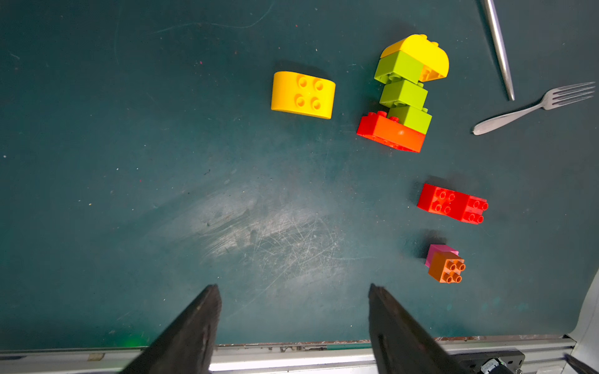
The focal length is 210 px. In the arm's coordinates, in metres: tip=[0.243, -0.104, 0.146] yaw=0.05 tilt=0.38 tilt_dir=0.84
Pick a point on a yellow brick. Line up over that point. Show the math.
Yellow brick: pixel (302, 94)
Spot straight below the gripper: (261, 204)
Gap right in the picture ≈ 0.039 m
Gap up in the picture ≈ 0.102 m
Picture right, in the arm's axes = (cos(yaw), sin(yaw)) = (cos(0.05), sin(0.05)) = (0.999, 0.050)
Picture up, in the arm's axes = (-sin(yaw), cos(yaw)) = (-0.050, 0.999)
Move = gap right × picture right + gap up × picture up = 0.039 × (0.999, 0.050) + 0.102 × (-0.050, 0.999) = (0.034, 0.104) m
New position = tip + move = (0.243, -0.104) + (0.034, 0.104) = (0.277, 0.000) m
Distance to move = √(0.034² + 0.104²) = 0.109 m
Already lined up (within 0.02 m)? 0.109 ≥ 0.02, so no
